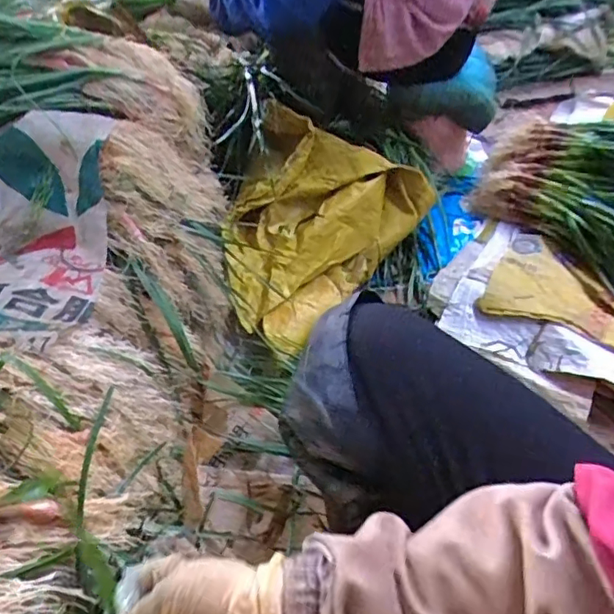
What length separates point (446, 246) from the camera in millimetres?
1170

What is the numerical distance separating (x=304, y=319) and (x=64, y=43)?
534mm

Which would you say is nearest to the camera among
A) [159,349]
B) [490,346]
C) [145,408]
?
[145,408]

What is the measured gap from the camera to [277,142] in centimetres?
104.2

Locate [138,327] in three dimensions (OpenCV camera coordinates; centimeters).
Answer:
(-21.7, 2.7, 73.9)

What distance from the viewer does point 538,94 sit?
150.2 centimetres

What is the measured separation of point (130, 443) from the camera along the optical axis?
1.905 ft

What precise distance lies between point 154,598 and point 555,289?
33.64 inches

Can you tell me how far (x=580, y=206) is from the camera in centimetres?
106.3

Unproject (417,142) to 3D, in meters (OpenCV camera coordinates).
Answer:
(0.251, -0.375, 1.303)

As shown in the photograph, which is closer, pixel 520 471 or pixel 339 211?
pixel 520 471

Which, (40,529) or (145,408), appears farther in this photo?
(145,408)

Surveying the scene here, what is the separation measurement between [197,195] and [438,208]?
55.6cm

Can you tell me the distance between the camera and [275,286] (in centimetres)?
98.7

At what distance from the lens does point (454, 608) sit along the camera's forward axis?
32.7cm

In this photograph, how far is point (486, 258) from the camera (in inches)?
42.58

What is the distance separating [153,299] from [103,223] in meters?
0.117

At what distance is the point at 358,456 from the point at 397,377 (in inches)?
2.81

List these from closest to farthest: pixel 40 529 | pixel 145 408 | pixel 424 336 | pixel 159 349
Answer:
pixel 40 529 → pixel 424 336 → pixel 145 408 → pixel 159 349

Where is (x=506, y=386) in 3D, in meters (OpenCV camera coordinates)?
(0.165, 0.066, 0.474)

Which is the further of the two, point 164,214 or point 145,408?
point 164,214

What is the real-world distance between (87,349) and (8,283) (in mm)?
122

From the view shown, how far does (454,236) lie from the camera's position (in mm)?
1180
